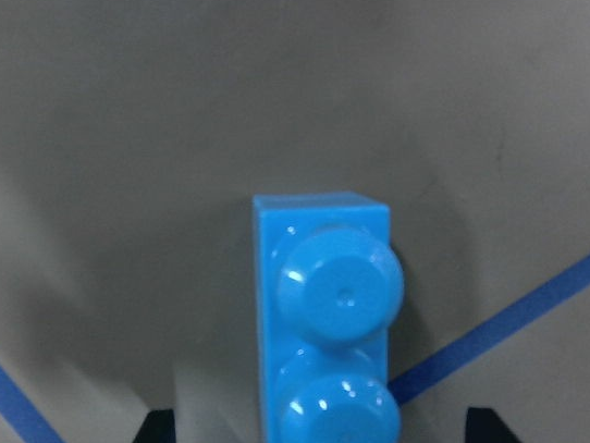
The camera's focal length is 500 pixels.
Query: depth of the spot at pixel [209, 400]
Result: 159 mm
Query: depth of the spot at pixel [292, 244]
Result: 116 mm
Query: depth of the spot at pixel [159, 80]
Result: 142 mm
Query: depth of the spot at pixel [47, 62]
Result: 137 mm
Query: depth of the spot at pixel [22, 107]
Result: 138 mm
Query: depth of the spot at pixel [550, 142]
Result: 162 mm
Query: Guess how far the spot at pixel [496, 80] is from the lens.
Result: 156 mm
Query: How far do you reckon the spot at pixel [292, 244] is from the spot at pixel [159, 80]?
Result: 64 mm
